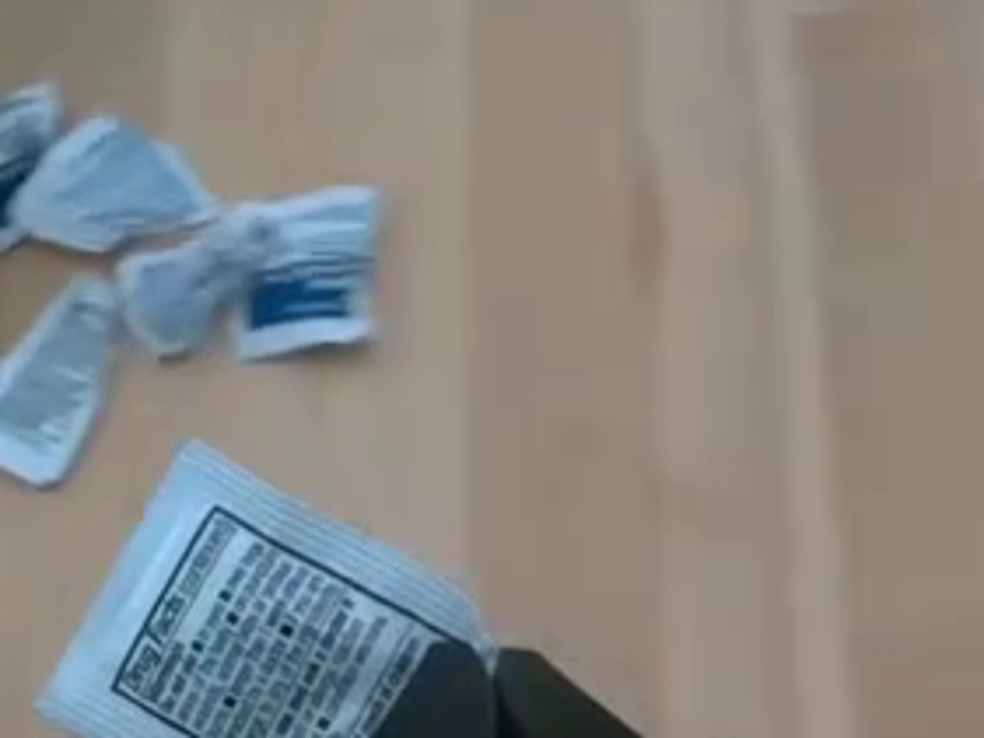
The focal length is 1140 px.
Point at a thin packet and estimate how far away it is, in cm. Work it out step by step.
Position in the image: (29, 424)
Opposite edges: (3, 468), (114, 290)
Size in the image = sqrt((114 - 3)**2 + (468 - 290)**2) = 210 px
Real size ~ 6.1 cm
Distance from the camera = focal length * real size / size in the image = 1140 * 6.1 / 210 = 33.1 cm
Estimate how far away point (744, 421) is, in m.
0.30
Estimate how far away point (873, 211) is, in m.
0.31
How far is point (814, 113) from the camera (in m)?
0.32
